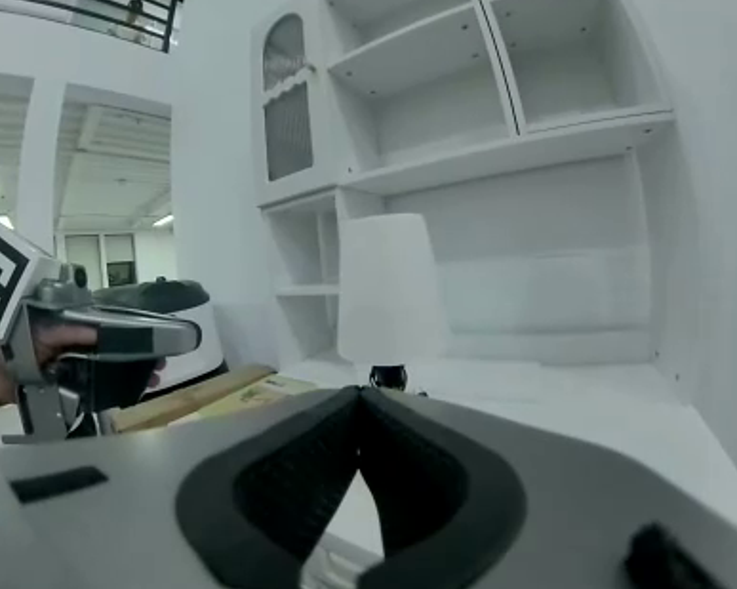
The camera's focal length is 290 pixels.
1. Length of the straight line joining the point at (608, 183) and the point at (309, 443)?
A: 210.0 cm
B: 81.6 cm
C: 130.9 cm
B
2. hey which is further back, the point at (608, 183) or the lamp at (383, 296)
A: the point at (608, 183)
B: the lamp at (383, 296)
A
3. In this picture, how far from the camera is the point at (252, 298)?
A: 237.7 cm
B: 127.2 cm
B
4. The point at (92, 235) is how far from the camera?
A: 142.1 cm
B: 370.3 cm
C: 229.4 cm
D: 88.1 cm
B
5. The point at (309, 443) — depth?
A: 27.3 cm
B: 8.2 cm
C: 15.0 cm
B
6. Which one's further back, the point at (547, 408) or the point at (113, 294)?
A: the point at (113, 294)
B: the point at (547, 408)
A
